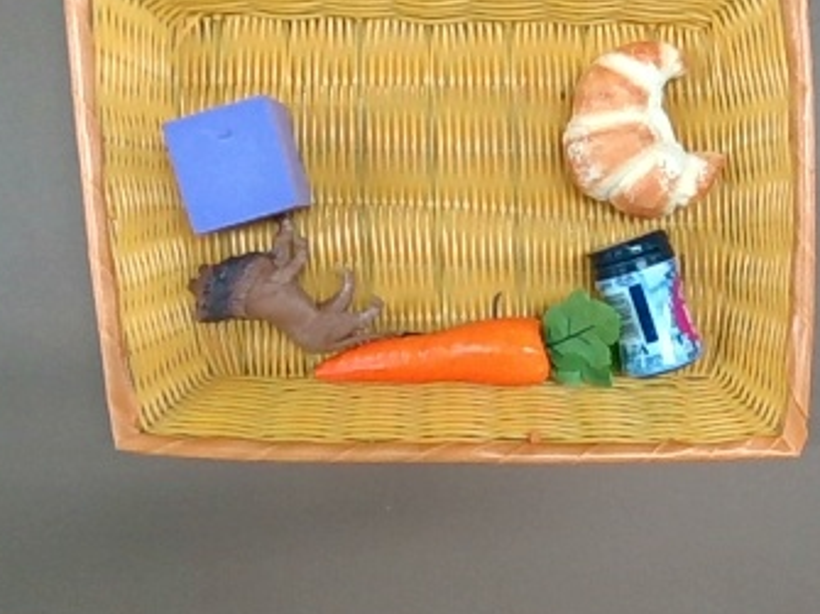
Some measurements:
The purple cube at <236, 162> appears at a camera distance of 50.3 centimetres.
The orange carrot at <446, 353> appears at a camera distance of 55.4 centimetres.
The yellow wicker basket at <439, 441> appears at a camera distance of 53.2 centimetres.
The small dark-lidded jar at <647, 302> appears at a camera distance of 53.6 centimetres.
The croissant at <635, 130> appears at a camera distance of 52.2 centimetres.
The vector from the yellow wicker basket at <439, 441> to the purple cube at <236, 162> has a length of 18.7 centimetres.
